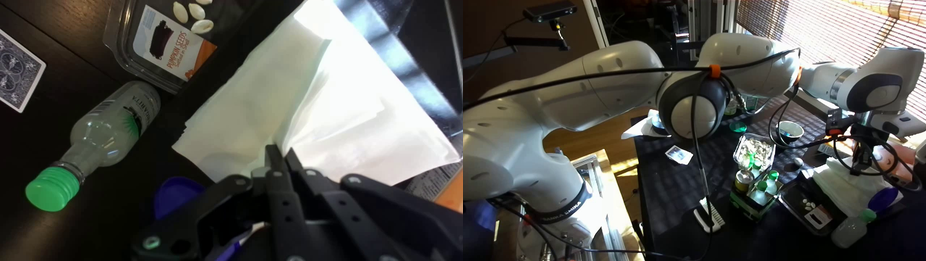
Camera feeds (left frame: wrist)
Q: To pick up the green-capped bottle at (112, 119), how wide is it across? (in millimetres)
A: Maybe 42 millimetres.
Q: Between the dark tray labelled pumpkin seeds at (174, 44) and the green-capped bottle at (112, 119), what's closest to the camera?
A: That's the green-capped bottle.
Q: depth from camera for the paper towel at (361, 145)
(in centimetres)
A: I'd say 19.4 centimetres.
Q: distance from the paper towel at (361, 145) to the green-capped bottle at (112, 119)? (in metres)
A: About 0.197 metres apart.
